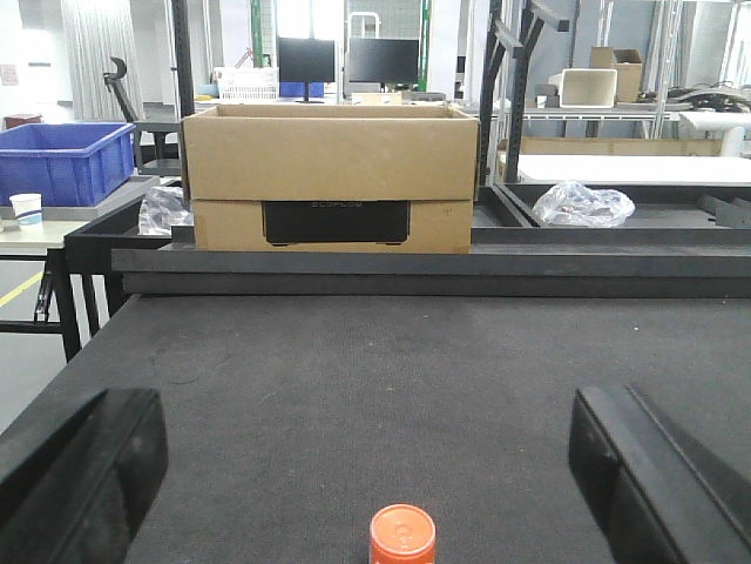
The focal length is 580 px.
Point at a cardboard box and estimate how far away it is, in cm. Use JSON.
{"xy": [369, 179], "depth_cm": 92.5}
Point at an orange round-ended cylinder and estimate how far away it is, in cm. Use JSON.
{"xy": [403, 531], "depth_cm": 40.5}
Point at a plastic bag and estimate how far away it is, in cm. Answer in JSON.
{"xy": [569, 202], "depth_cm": 170.0}
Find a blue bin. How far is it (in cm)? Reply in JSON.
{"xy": [72, 163], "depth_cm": 145.4}
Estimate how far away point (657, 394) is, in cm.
70.7
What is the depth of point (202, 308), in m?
0.922
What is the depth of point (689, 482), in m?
0.077
